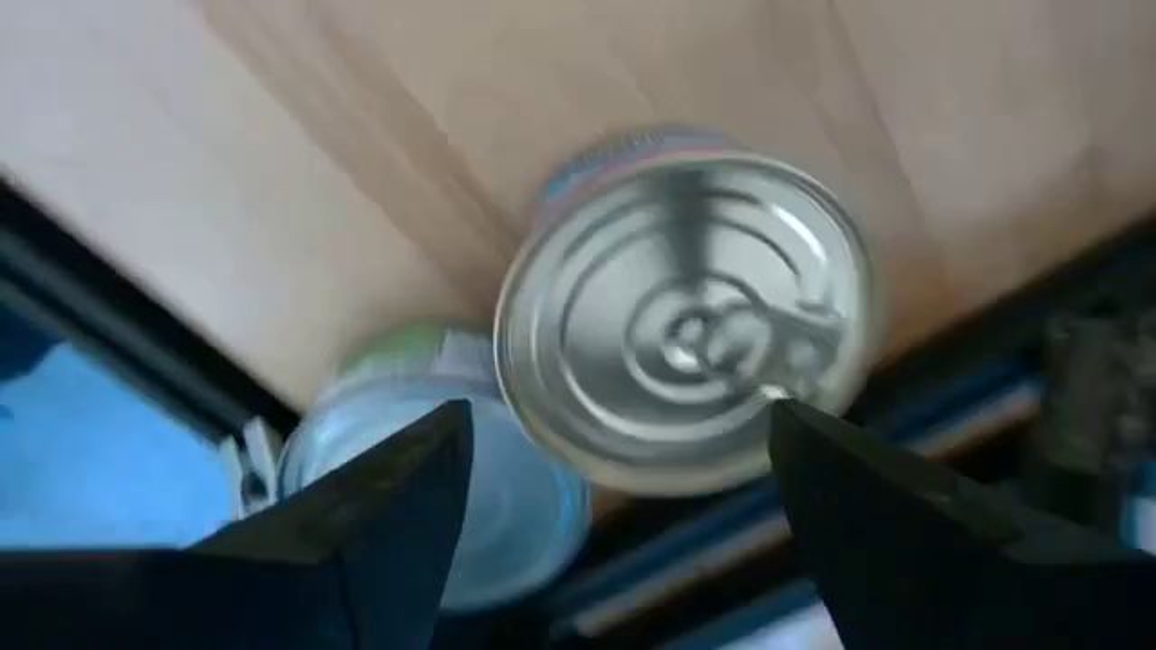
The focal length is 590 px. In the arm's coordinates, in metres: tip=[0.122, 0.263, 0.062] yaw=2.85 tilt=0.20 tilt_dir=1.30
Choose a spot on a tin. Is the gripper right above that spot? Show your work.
Tin: pixel (423, 367)
Going straight down, the gripper lands at: (610, 230)
Gap right in the image ≈ -0.056 m
Gap up in the image ≈ -0.030 m
Image right, in the arm's axes = (cos(yaw), sin(yaw)) = (cos(2.85), sin(2.85)) = (-0.958, 0.287)
Image up, in the arm's axes = (-sin(yaw), cos(yaw)) = (-0.287, -0.958)
Move = gap right * image right + gap up * image up = -0.056 * (-0.958, 0.287) + (-0.030) * (-0.287, -0.958) = (0.062, 0.013) m
Target = tip + move = (0.122, 0.263) + (0.062, 0.013) = (0.184, 0.276) m
Length of the move = sqrt(0.062^2 + 0.013^2) = 0.063 m
Lined up (within 0.02 m)? 0.063 >= 0.02, so no
